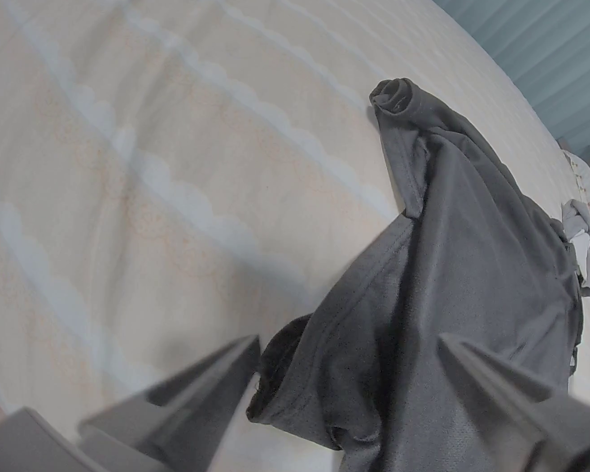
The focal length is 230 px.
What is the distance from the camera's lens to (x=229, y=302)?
0.334ft

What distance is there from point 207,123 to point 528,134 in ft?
2.419

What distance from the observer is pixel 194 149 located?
11.6cm

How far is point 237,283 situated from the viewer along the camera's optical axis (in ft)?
0.344

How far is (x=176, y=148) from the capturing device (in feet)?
0.372

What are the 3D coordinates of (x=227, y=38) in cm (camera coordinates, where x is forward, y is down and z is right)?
(14.5, -14.8, -6.0)

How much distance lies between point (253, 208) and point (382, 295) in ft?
0.275

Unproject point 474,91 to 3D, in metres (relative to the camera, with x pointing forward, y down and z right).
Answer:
(0.293, -0.266, 0.314)

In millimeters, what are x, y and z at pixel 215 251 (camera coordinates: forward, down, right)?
(106, 7, -36)

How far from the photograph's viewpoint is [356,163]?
145mm

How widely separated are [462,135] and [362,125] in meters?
0.111

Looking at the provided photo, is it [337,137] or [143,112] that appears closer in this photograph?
[143,112]

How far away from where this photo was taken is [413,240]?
136mm

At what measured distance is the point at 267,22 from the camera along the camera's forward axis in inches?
6.48

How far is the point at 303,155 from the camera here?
134 millimetres

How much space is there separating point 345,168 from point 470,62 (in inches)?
22.94

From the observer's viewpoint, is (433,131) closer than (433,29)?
Yes

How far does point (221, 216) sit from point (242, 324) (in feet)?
0.163

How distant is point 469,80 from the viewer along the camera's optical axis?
304 millimetres

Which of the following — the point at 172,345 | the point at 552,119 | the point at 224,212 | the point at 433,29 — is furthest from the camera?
the point at 552,119

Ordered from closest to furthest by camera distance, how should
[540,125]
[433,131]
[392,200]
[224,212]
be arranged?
[224,212]
[392,200]
[433,131]
[540,125]

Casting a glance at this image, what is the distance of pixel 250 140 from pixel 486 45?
1510mm

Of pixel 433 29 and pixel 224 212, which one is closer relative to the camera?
pixel 224 212
